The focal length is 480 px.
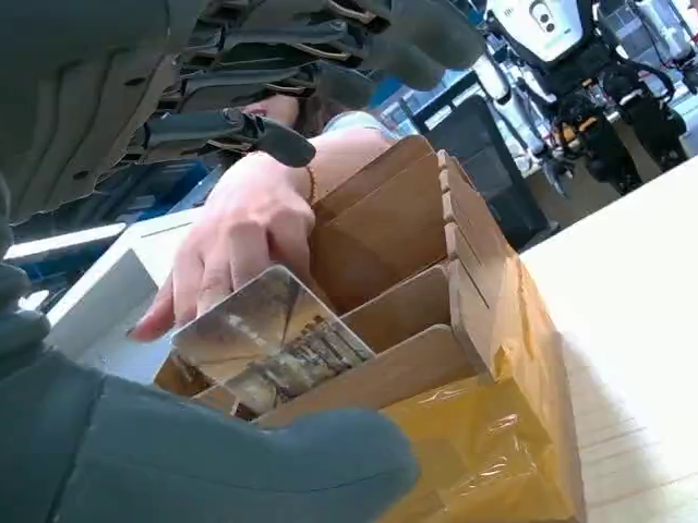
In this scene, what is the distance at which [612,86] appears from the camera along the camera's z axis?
1.234 m

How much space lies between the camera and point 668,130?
1170 mm

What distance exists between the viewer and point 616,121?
49.04 inches

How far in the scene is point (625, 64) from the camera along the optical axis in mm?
1220

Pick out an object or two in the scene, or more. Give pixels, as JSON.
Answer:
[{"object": "card", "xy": [267, 341]}]

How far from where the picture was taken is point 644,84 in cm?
119.4

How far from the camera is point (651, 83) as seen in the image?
1.191m

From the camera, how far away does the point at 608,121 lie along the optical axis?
1.254m
